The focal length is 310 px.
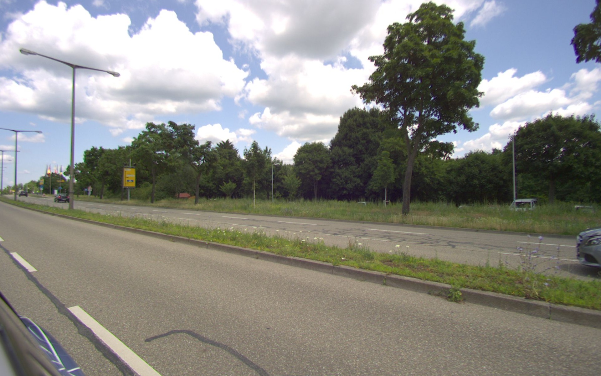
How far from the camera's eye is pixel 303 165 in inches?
1825

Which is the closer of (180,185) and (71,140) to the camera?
(71,140)

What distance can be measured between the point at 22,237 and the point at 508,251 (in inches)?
620

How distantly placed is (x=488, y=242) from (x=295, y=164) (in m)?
37.3

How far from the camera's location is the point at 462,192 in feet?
125

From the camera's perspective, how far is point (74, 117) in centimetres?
2127

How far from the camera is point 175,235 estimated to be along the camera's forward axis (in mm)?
9725

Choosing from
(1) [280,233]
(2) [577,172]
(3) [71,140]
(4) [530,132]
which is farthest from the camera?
(4) [530,132]

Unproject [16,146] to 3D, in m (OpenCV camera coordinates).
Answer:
(-39.39, -5.60, 44.06)

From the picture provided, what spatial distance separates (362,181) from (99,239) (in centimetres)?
3780

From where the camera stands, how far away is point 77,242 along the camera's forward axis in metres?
9.88

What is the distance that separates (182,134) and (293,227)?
79.9ft

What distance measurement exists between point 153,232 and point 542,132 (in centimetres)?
3170

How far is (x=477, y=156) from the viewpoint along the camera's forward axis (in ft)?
123

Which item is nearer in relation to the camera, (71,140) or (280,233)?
(280,233)

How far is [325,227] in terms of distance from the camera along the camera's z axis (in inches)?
624

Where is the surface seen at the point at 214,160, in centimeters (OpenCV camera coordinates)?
(-874, -277, 3343)

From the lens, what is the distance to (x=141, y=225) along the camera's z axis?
1258 centimetres

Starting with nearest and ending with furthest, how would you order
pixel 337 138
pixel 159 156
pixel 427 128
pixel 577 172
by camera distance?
pixel 427 128 < pixel 577 172 < pixel 159 156 < pixel 337 138

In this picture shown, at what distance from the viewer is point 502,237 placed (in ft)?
41.5

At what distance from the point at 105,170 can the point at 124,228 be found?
43168mm

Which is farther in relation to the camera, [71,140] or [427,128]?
[71,140]

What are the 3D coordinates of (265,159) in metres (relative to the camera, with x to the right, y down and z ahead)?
(-2.71, -2.40, 28.07)
